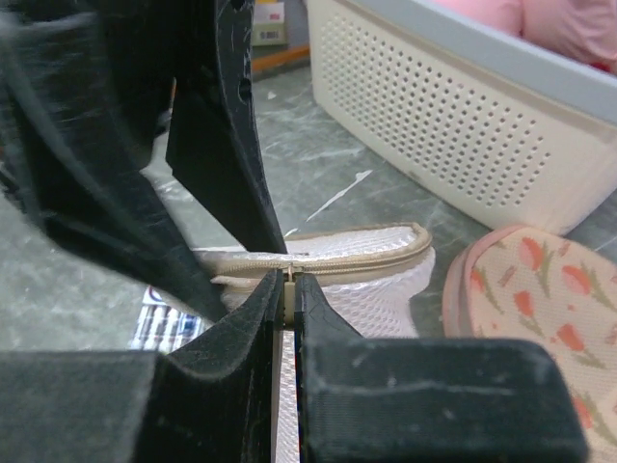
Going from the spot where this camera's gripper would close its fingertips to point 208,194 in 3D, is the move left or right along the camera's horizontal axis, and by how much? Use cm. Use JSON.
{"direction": "left", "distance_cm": 4.1}

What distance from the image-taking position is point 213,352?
0.076 meters

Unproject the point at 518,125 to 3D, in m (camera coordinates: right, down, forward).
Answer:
(0.159, -0.080, 0.316)

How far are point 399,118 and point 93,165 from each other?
0.338 meters

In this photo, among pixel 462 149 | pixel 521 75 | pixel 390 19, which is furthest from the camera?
pixel 462 149

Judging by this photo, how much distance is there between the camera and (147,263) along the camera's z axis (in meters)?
0.153

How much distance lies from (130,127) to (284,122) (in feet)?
1.226

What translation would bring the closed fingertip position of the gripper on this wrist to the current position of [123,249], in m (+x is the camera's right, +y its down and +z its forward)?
(-0.063, -0.011, 0.006)

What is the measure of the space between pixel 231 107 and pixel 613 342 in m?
0.355

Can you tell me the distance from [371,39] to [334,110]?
0.128 metres

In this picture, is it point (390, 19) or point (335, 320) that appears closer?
point (335, 320)

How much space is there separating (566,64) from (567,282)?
19.1 cm

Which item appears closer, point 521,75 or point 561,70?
point 561,70

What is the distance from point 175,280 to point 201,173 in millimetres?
57

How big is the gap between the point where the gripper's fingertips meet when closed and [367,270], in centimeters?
3.4

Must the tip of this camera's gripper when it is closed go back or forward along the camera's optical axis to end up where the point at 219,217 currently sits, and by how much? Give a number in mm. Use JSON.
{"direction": "forward", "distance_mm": 51}

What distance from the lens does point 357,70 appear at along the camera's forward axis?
1.364ft

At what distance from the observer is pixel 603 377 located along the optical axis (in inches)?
12.68

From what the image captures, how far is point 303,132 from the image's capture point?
50.9cm

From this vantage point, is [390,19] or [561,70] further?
[390,19]

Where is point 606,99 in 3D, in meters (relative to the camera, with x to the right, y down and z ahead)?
(0.182, -0.080, 0.253)

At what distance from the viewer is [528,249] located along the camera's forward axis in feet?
1.191

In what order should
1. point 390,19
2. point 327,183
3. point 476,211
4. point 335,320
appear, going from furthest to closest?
point 327,183 > point 476,211 > point 390,19 > point 335,320

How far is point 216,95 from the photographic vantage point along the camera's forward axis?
15.4 cm

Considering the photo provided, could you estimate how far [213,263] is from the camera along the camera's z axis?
160 mm

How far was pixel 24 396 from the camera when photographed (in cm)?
3.1

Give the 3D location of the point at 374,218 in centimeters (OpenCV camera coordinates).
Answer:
(6.9, -1.4, 43.6)
